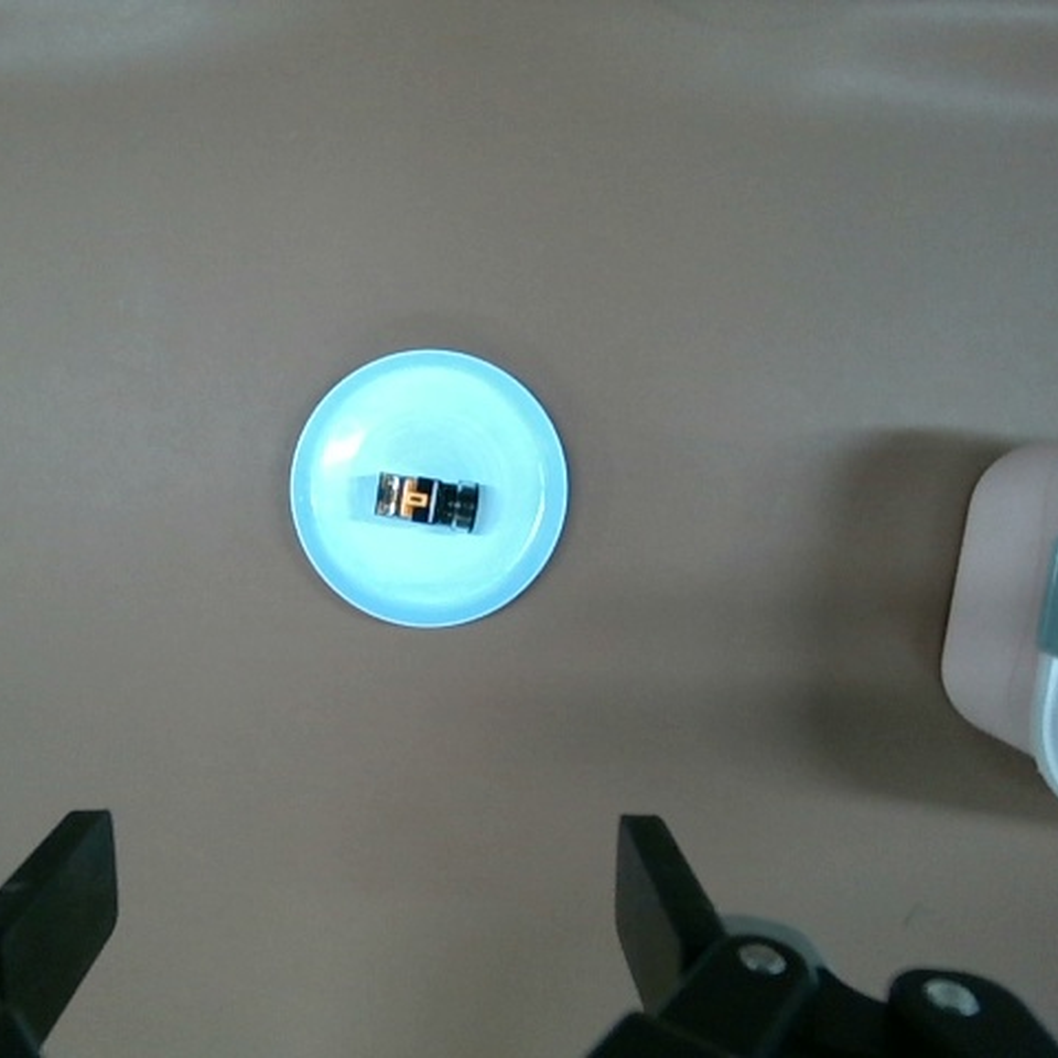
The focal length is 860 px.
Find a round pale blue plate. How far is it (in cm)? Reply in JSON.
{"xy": [424, 413], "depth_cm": 58.5}
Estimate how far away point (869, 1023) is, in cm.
9.9
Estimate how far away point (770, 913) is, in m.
0.60
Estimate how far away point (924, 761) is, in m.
0.59
